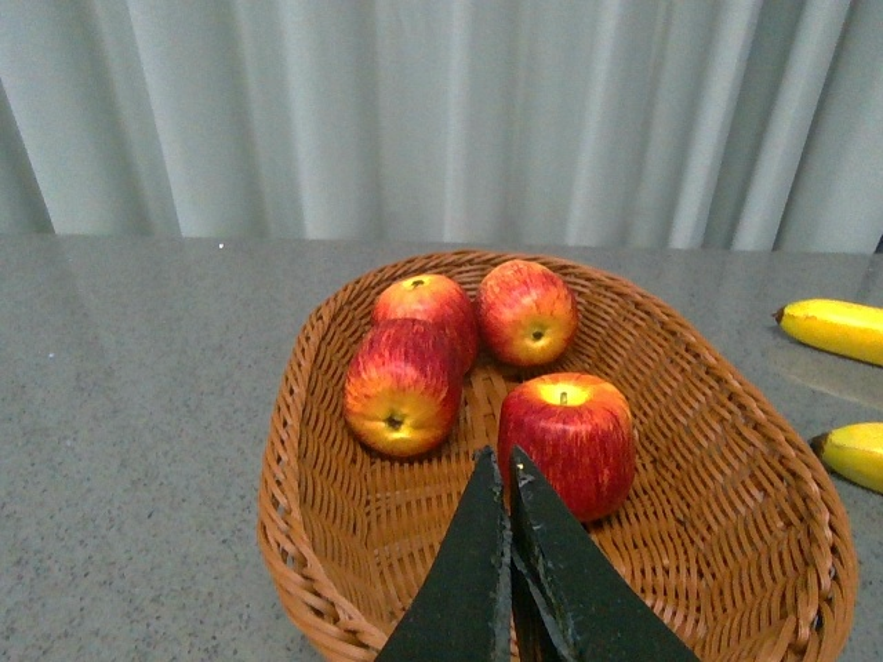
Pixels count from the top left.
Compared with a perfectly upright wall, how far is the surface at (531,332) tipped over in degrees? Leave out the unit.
6

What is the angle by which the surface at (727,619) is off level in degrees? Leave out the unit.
63

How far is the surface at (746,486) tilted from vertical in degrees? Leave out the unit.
29

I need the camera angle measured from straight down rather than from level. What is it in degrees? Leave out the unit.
60

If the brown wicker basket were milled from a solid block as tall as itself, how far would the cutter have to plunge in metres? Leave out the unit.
0.058

